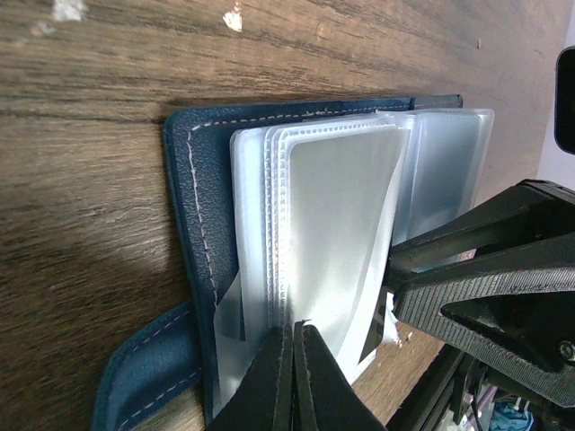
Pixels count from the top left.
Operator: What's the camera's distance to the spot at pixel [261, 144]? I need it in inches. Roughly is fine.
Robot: 3
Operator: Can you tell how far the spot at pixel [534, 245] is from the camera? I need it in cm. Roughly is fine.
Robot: 12
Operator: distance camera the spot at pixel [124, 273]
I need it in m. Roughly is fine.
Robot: 0.07
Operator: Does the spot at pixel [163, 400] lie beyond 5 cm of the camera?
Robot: yes
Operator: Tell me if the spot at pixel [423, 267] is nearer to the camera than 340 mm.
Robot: yes
